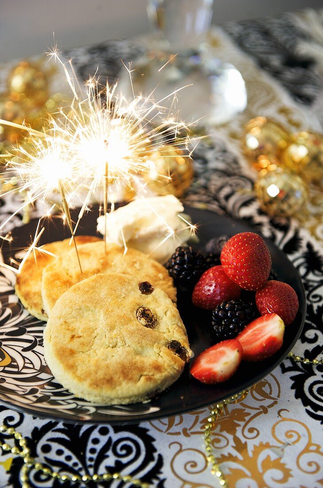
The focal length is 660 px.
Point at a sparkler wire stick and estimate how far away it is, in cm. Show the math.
Location: (68, 218)
Edges: (59, 179), (82, 272)
Size in pixels = √((82 − 59)² + (272 − 179)²) = 96 px
Physical size ≈ 4.9 cm
Distance from the camera = focal length × physical size ÷ size in pixels = 660 × 4.9 ÷ 96 = 33.7 cm
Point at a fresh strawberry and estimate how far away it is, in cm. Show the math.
Location: (246, 260)
Edges: (238, 234), (255, 289)
Size in pixels = √((255 − 238)² + (289 − 234)²) = 58 px
Physical size ≈ 3.1 cm
Distance from the camera = focal length × physical size ÷ size in pixels = 660 × 3.1 ÷ 58 = 35.3 cm
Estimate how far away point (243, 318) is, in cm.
34.1
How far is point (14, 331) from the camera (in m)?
0.348
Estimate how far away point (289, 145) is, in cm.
49.8
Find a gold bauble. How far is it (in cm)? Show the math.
Location: (169, 171)
Edges: (168, 194), (171, 145)
Size in pixels = √((171 − 168)² + (194 − 145)²) = 49 px
Physical size ≈ 3.4 cm
Distance from the camera = focal length × physical size ÷ size in pixels = 660 × 3.4 ÷ 49 = 45.8 cm
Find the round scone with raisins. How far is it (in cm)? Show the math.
Location: (115, 340)
Edges: (45, 332), (190, 349)
Size in pixels = √((190 − 45)² + (349 − 332)²) = 146 px
Physical size ≈ 7.1 cm
Distance from the camera = focal length × physical size ÷ size in pixels = 660 × 7.1 ÷ 146 = 32.1 cm
